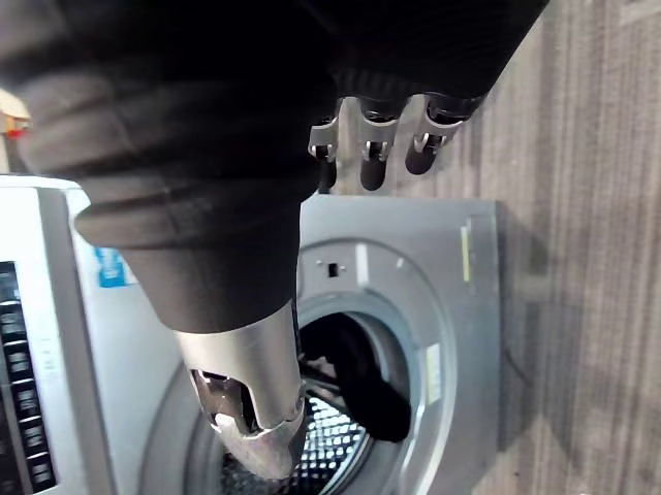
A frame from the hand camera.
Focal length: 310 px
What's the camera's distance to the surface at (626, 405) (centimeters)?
Close to 50 centimeters.

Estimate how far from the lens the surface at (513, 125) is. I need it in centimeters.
The depth is 58 centimeters.

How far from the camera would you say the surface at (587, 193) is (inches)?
About 20 inches.

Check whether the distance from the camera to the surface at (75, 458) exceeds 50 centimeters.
Nope.

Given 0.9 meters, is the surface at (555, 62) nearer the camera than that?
Yep.

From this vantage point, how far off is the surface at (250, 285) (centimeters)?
Its depth is about 6 centimeters.

